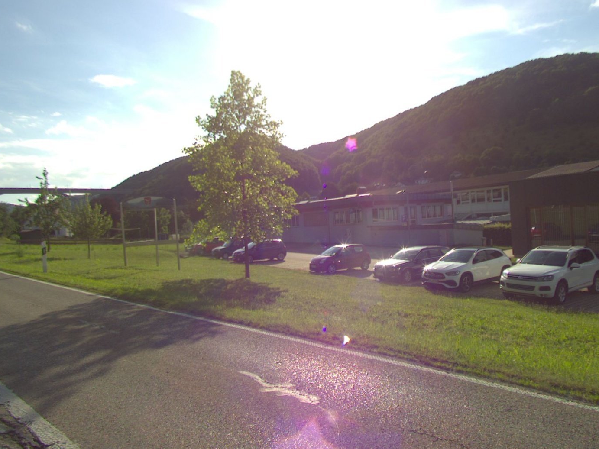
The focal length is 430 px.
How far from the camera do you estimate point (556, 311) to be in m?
12.1

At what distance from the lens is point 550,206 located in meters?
26.1

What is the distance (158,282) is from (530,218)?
75.8 feet

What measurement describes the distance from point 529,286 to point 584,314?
2.23 meters

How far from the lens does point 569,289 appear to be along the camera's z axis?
1372cm

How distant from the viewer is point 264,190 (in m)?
17.4

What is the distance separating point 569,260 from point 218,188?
502 inches

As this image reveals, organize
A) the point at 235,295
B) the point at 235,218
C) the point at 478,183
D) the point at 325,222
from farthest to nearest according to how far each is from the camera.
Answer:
the point at 478,183, the point at 325,222, the point at 235,218, the point at 235,295

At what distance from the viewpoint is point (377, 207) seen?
44298 millimetres

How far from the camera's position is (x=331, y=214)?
159 ft

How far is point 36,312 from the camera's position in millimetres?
8004

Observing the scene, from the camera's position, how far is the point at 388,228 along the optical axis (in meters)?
41.7

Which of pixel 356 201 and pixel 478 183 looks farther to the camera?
pixel 478 183

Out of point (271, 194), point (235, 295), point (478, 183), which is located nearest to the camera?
point (235, 295)

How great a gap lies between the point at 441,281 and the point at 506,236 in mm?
26460

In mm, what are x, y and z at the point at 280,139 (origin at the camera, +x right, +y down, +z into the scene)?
(-715, -3119, 16243)

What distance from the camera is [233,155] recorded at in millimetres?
16193

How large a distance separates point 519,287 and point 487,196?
4085cm

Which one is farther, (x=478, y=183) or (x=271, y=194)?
(x=478, y=183)

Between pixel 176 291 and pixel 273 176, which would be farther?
pixel 273 176

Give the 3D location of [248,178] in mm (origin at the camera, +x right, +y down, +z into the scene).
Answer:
(-2037, -1814, 17612)

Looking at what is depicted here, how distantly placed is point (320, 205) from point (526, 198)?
24771 mm

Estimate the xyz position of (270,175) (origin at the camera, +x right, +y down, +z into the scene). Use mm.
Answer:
(-1098, -1820, 16649)
